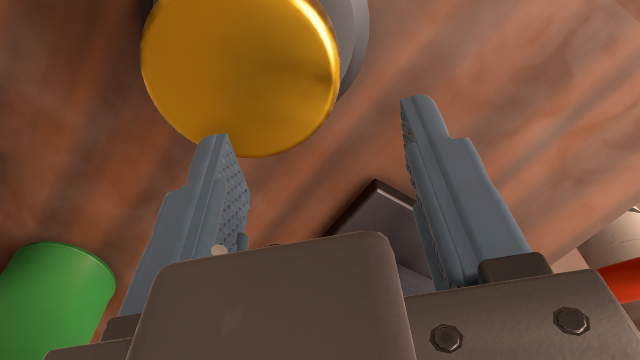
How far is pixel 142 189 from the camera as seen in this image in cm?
27.1

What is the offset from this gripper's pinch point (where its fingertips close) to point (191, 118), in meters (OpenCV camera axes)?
(-0.050, -0.013, 0.016)

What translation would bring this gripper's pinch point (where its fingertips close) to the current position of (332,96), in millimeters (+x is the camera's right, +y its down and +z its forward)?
(5, -21, 11)

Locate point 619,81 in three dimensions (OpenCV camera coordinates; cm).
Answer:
(15.3, -5.0, 22.9)

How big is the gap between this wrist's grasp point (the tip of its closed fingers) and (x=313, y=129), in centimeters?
2.1

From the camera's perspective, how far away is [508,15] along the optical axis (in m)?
0.209

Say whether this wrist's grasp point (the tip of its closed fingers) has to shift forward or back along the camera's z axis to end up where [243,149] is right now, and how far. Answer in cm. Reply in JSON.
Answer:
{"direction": "forward", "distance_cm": 2.5}

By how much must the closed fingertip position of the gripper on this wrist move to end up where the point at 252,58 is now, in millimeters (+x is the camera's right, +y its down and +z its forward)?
(-24, -32, 1)

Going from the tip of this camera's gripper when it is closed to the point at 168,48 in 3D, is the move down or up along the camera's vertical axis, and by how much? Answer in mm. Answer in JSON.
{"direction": "up", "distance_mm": 35}

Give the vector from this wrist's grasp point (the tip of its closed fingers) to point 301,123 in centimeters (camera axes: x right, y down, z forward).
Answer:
(-0.7, -1.1, 1.7)

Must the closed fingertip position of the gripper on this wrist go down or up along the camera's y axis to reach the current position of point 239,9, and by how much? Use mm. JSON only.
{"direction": "up", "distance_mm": 46}

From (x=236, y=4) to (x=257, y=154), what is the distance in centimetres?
6.0

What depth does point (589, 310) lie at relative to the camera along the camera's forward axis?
6.5cm

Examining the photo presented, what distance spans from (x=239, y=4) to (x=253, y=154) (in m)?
0.060

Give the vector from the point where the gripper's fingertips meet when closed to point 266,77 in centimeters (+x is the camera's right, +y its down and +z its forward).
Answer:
(-1.9, -2.7, 0.6)

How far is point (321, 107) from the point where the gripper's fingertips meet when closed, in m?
0.021

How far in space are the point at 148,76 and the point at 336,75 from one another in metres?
0.069

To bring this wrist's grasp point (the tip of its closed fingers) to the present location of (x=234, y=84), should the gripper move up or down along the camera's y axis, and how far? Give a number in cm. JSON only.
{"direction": "up", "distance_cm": 2.4}

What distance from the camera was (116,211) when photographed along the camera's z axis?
0.923 feet

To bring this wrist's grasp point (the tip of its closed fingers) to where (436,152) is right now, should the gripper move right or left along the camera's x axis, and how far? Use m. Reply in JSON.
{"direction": "right", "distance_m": 0.031}
